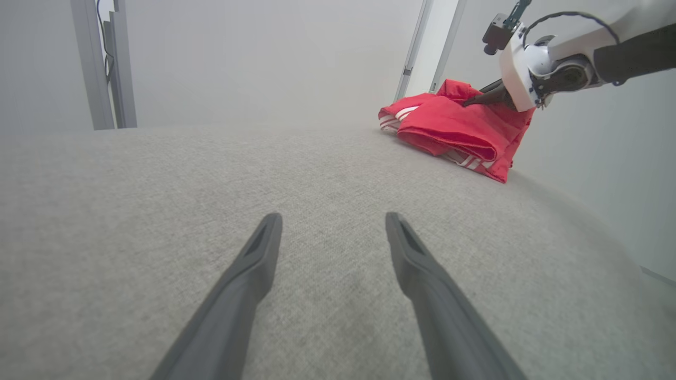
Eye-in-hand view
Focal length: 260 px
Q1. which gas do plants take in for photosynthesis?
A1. carbon dioxide

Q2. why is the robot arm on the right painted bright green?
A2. it isn't green, it's white and black

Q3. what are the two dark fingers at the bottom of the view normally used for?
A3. gripping and picking things up

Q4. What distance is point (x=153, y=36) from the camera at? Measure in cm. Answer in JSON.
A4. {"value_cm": 43.3}

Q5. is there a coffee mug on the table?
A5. no, there's no mug in view

